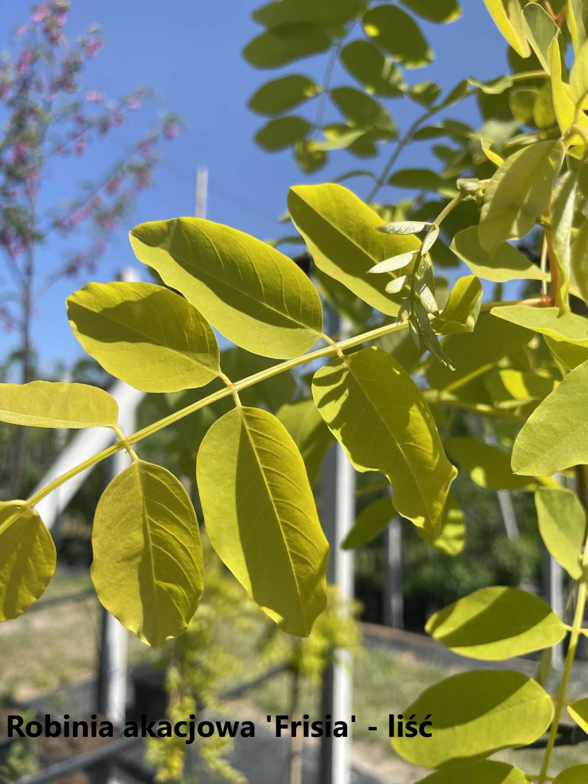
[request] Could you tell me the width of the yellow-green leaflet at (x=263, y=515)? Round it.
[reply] 0.02 m
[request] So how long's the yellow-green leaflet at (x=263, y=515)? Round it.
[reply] 0.05 m
